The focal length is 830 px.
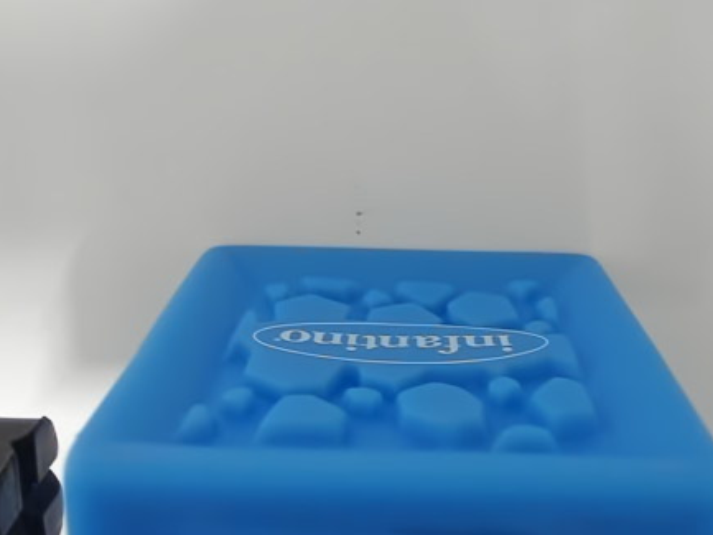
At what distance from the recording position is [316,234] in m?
0.12

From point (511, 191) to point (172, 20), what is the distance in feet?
0.17

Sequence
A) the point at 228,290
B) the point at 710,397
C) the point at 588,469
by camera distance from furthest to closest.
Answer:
the point at 710,397 > the point at 228,290 > the point at 588,469

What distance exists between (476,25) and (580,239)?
1.29 inches

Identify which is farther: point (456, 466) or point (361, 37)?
point (361, 37)

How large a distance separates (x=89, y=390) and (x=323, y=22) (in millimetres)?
64

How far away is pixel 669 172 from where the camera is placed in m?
0.11

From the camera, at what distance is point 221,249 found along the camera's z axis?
114mm

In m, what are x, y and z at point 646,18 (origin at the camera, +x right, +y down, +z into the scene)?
(0.037, -0.032, 0.105)

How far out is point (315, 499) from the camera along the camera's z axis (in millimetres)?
71

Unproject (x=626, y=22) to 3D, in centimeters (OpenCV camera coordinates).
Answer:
(3.5, -3.2, 10.5)

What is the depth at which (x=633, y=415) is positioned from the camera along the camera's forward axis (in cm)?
7.8

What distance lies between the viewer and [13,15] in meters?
0.11

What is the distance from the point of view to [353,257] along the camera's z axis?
0.367 feet

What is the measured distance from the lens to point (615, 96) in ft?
0.35

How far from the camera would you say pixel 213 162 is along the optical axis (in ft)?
0.38

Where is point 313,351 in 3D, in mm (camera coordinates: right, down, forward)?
(-4, 8, 85)

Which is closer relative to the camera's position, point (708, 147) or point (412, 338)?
point (412, 338)

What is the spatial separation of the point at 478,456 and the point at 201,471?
2.3 centimetres

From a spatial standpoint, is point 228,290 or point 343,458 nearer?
point 343,458

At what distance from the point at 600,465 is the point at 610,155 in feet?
0.17

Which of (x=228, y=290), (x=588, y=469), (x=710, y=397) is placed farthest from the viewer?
(x=710, y=397)
